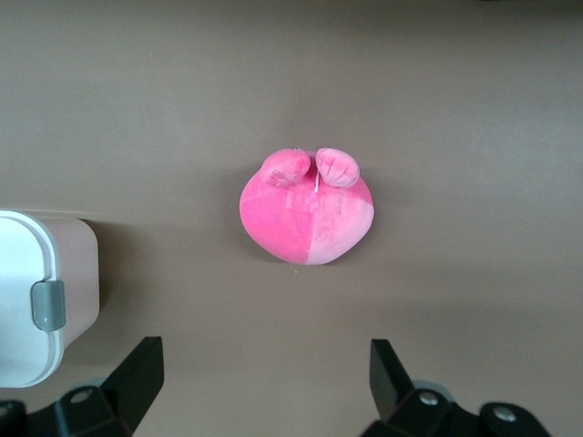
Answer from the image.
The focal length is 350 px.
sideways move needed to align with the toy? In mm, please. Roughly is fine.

29 millimetres to the right

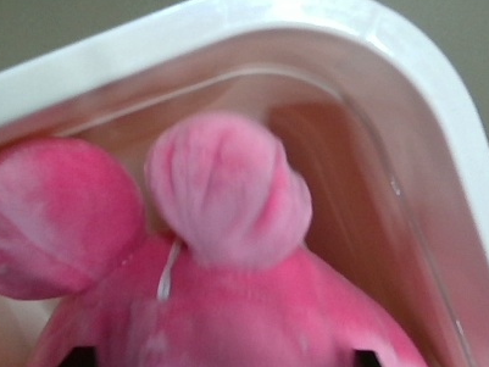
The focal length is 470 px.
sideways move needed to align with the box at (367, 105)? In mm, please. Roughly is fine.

53 millimetres to the right

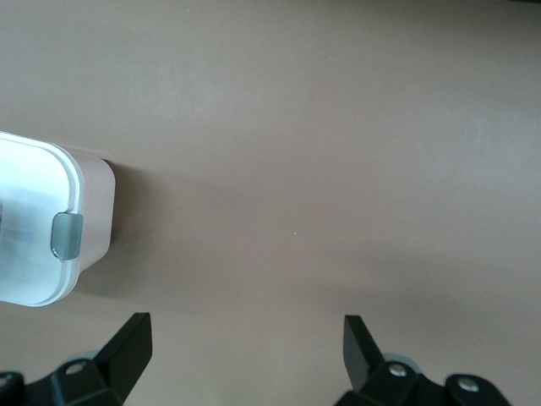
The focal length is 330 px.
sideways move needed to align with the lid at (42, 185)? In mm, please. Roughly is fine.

301 millimetres to the left

